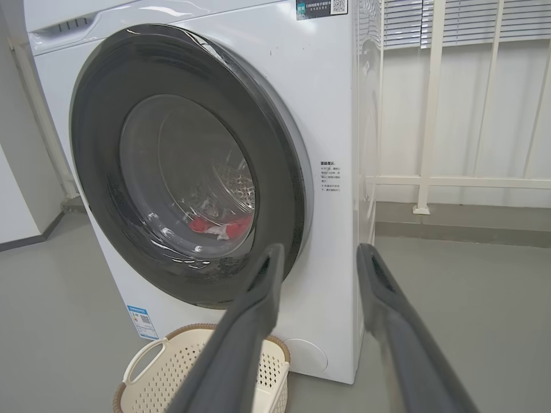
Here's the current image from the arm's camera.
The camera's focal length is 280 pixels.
So how far away from us is the point at [457, 339] in this picture? Answer in mm. A rough figure will do.
Answer:
666 mm
Could you estimate how far the point at [134, 397] is from the camera? Answer in mm. A rough figure will do.
Answer:
541 mm
Check: the point at [76, 215] nearer than 5000 mm to camera? (yes/no)
Answer:
yes
Determine the distance from the point at [76, 215] to the point at [291, 301]. Answer in mm. A rough figure will do.
Answer:
2194 mm
How far back from the lens is the point at [515, 66]? Answer in mm. A rough figure will do.
Answer:
1080 mm
The point at [461, 97] is it farther from camera than the point at [291, 301]? (yes/no)
Answer:
yes
